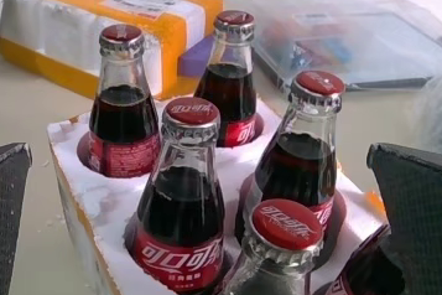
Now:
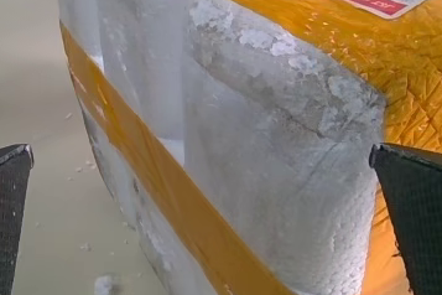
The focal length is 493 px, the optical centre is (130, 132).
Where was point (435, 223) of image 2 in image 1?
on the gripper
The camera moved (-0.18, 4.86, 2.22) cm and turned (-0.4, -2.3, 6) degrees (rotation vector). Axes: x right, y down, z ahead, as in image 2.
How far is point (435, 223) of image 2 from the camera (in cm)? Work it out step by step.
In image 1: it moves with the camera, so can't triangulate
Depth ~ 8.0 cm
